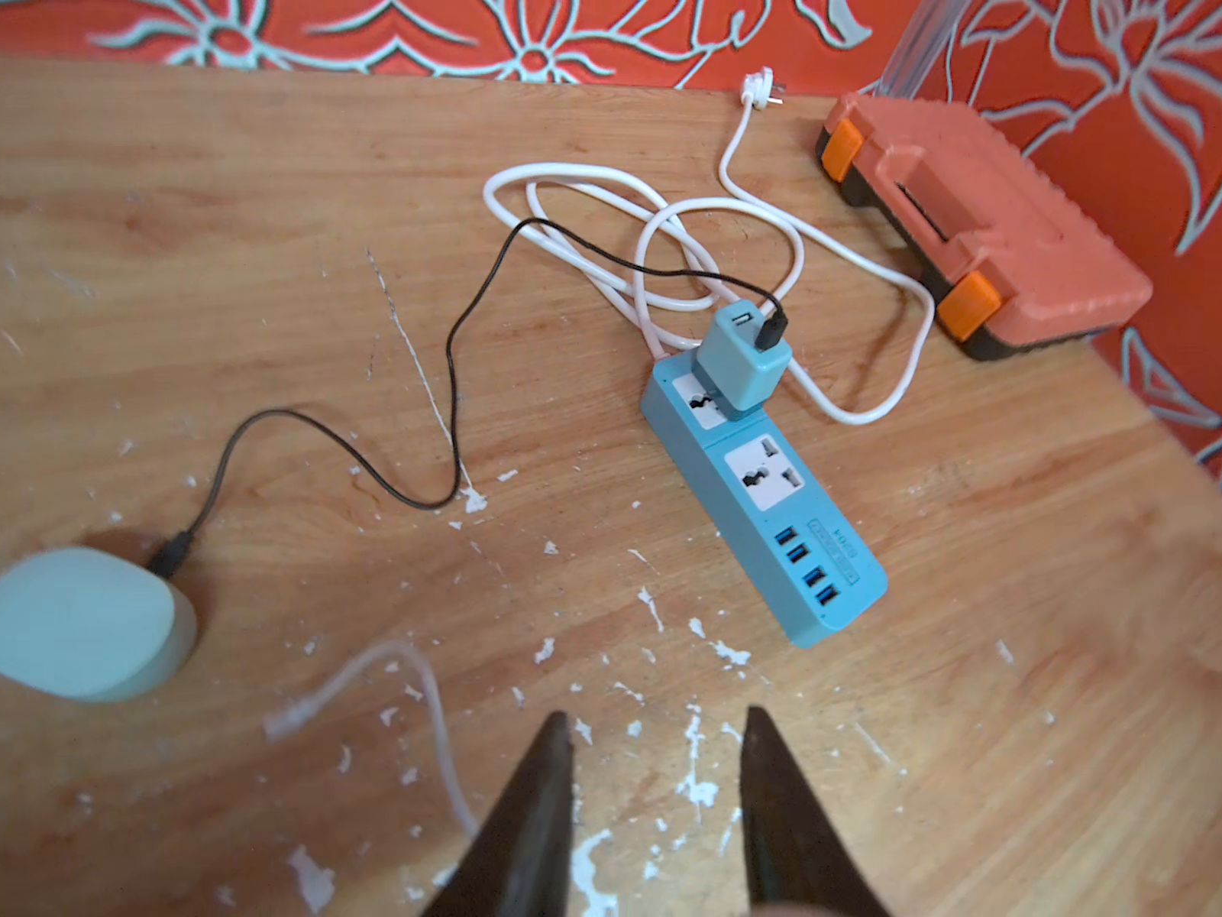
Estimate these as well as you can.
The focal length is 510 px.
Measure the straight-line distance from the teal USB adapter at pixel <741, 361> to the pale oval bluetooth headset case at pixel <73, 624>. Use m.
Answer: ~0.269 m
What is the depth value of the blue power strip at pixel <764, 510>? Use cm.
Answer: ~25.8 cm
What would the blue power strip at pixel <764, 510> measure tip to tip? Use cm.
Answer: ~15.6 cm
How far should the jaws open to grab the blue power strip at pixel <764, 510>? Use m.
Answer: ~0.056 m
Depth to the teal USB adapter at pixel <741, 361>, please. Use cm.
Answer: ~24.9 cm
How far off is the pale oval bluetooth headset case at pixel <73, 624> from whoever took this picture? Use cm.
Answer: ~17.4 cm
